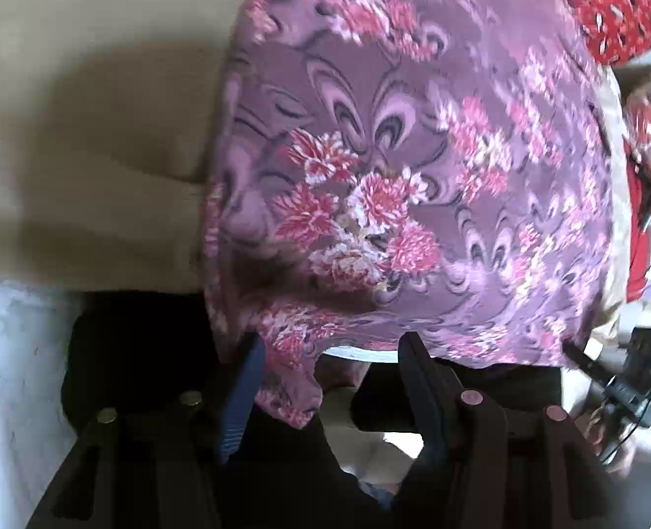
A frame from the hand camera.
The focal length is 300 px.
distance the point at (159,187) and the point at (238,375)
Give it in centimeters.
7 centimeters
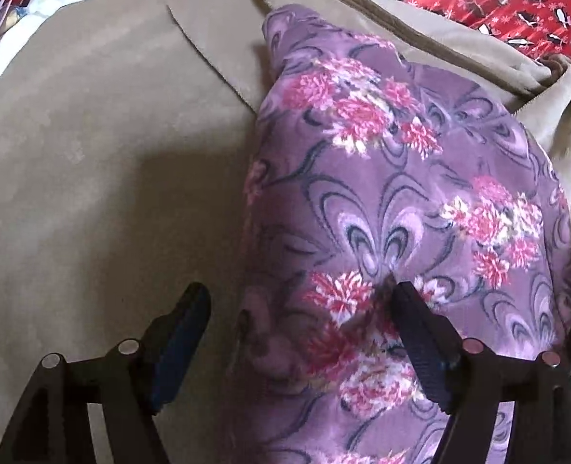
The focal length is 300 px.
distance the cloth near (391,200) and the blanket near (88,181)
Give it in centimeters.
15 centimeters
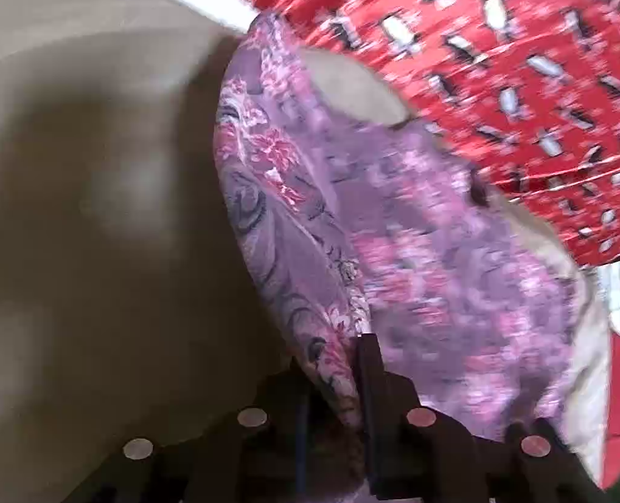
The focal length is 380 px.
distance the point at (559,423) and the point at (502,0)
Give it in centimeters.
43 centimeters
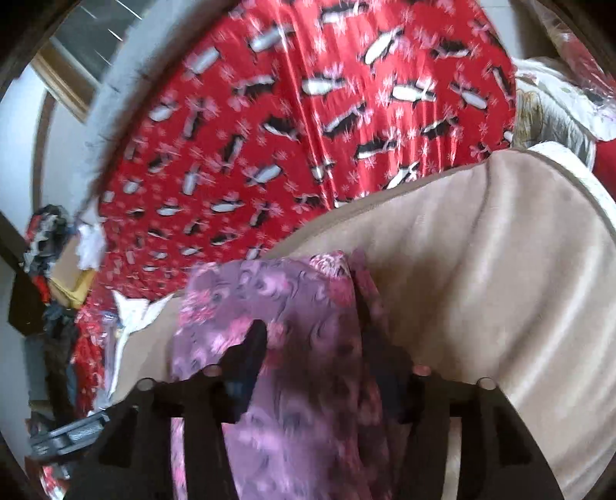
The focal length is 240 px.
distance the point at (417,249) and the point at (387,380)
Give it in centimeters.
12 centimeters
